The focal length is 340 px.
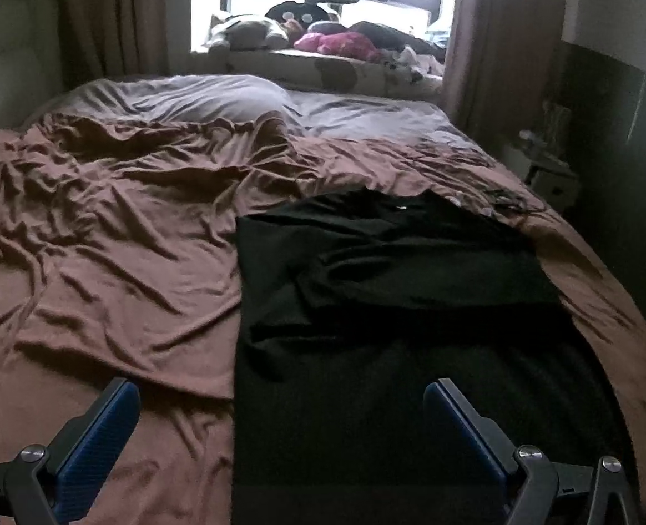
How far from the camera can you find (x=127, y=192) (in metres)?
0.57

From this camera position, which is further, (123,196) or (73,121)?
(73,121)

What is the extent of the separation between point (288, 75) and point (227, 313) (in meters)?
1.33

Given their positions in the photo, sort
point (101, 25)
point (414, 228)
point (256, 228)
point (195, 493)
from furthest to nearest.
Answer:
point (101, 25)
point (414, 228)
point (256, 228)
point (195, 493)

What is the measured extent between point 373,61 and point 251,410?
5.268 feet

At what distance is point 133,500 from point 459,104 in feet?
5.70

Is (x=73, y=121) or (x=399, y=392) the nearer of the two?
(x=399, y=392)

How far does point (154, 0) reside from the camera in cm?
97.6

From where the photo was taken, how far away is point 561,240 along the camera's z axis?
25.05 inches

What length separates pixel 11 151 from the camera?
1.594ft

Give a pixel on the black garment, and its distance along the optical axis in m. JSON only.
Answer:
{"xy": [387, 295], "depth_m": 0.452}

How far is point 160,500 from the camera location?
0.717 ft

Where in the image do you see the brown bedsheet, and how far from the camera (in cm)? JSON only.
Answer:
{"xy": [99, 251], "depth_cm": 46.1}

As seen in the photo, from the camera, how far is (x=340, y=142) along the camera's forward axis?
0.90 m

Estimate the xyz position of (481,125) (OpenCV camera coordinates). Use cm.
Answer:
(79.7, -67.4, 146.1)

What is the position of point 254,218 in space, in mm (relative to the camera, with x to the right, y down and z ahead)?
(-114, -74, 561)

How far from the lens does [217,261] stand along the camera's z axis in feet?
1.62

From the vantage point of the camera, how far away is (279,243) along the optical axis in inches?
20.38

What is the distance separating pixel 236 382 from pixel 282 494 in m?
0.13
